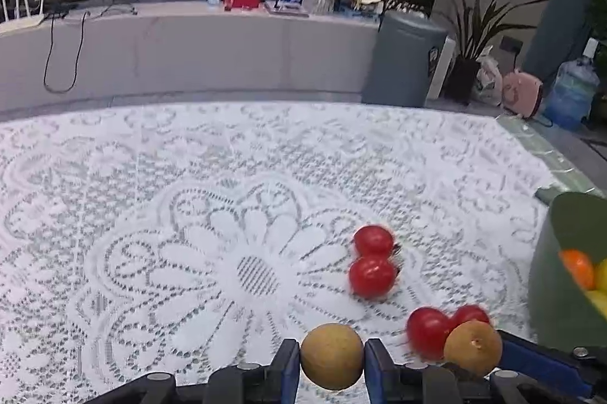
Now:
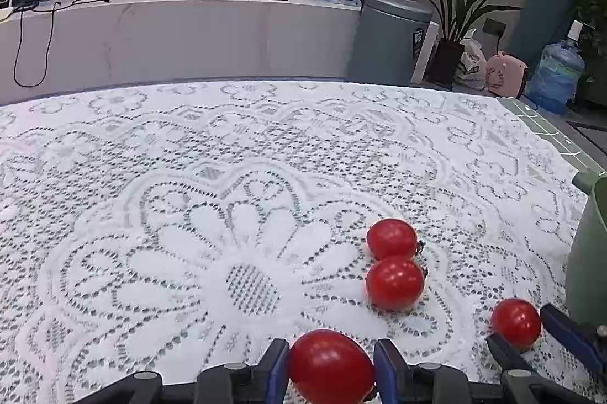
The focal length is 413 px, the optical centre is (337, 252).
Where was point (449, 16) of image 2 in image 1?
[466, 34]
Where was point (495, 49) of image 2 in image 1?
[512, 66]
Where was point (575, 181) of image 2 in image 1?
[540, 196]
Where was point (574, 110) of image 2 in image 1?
[589, 127]
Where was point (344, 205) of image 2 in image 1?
[339, 213]
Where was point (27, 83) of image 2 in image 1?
[57, 88]
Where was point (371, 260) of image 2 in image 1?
[356, 258]
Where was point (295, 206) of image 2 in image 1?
[298, 212]
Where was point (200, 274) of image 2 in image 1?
[217, 263]
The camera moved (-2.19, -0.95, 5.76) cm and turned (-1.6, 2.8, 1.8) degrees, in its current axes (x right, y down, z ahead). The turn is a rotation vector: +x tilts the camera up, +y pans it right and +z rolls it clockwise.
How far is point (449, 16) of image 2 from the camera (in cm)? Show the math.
Match in image 1: (466, 34)
Lens distortion: too large to triangulate
Depth by eye ≈ 165.7 cm
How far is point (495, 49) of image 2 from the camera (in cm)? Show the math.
Match in image 1: (512, 66)
Lens distortion: too large to triangulate
Depth by eye ≈ 207.6 cm
